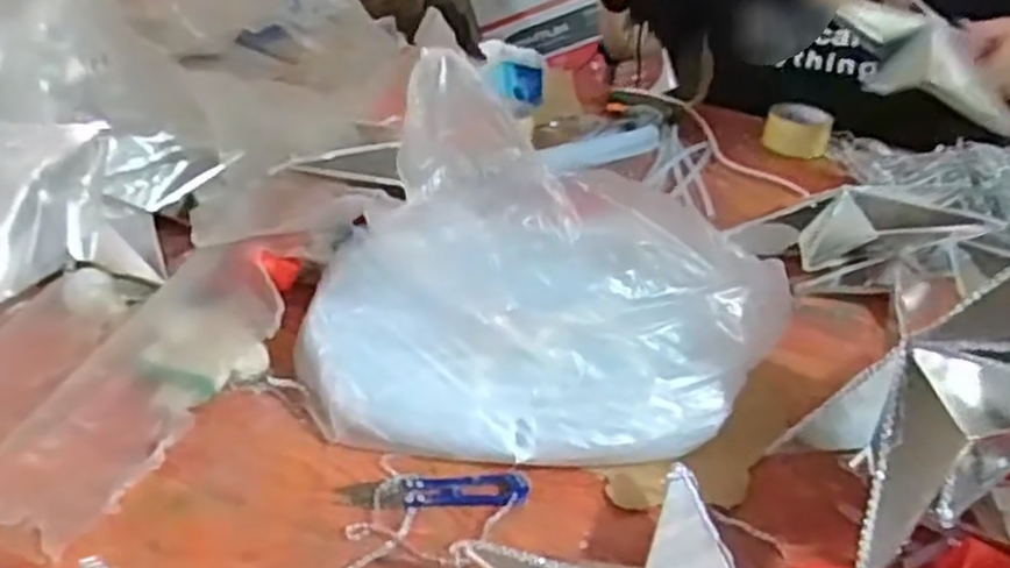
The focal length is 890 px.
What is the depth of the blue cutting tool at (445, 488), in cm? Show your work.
Edge pixels: (338, 494), (530, 486)
Physical size parallel to the image plane ≈ 12.4 cm
Size in pixels = √((530 − 338)² + (494 − 486)²) = 192 px
Distance from the camera = focal length × physical size / size in pixels = 890 × 12.4 / 192 = 57.5 cm
